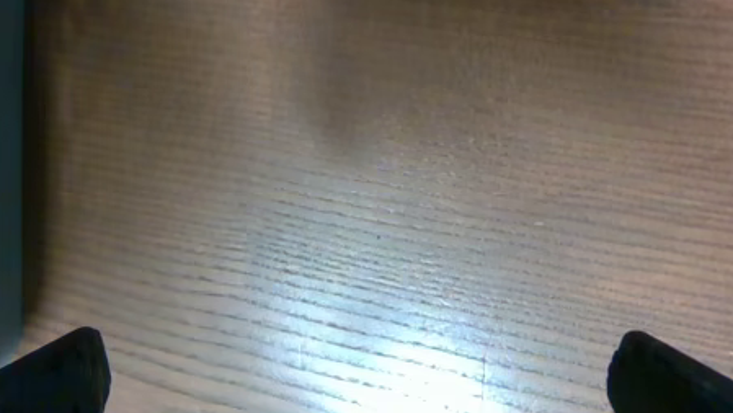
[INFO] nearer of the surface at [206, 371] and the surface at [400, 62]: The surface at [400, 62].
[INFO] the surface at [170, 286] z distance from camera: 8.8 inches.
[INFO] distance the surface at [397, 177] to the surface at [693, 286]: 4.6 inches.
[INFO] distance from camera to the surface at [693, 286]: 7.9 inches.
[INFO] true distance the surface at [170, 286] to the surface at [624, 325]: 7.1 inches.
